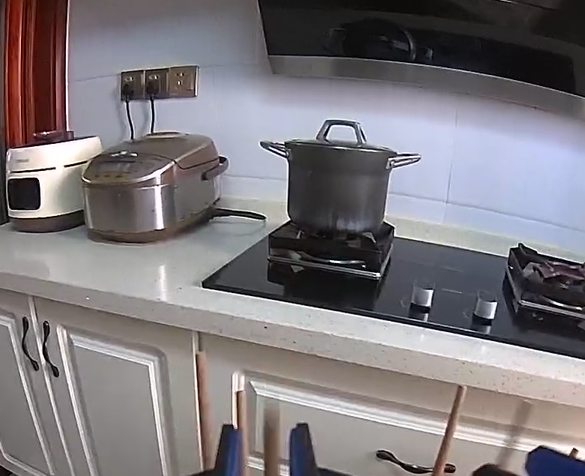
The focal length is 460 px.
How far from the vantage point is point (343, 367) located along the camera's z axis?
63.9 cm

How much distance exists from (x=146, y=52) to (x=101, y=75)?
17.8 centimetres

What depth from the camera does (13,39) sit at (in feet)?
3.864

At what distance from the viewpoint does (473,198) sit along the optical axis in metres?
1.076

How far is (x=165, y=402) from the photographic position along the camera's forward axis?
0.773 m

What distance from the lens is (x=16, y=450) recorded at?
101.8cm

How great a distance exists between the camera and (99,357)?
2.603ft

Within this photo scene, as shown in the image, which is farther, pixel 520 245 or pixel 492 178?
pixel 492 178

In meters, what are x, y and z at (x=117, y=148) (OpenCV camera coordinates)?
(-0.389, -0.215, 0.985)

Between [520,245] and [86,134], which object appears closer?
[520,245]

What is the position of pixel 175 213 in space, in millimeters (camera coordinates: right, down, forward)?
(-245, -57, 961)

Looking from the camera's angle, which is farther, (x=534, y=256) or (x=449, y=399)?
(x=534, y=256)

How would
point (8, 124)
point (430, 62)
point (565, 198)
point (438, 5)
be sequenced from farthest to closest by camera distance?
point (8, 124) > point (565, 198) > point (430, 62) > point (438, 5)

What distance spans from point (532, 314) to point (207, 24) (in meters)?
1.050

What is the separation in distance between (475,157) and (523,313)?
1.546 ft

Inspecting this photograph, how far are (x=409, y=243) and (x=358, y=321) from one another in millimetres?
444

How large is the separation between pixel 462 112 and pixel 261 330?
0.742m

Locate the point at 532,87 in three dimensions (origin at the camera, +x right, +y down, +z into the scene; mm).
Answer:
(518, -349, 877)

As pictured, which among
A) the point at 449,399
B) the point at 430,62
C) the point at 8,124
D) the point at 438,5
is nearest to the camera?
the point at 449,399

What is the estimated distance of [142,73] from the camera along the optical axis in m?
1.243

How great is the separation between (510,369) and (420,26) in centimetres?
69.4

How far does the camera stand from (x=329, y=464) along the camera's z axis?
0.699 meters

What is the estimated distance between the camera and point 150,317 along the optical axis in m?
0.694
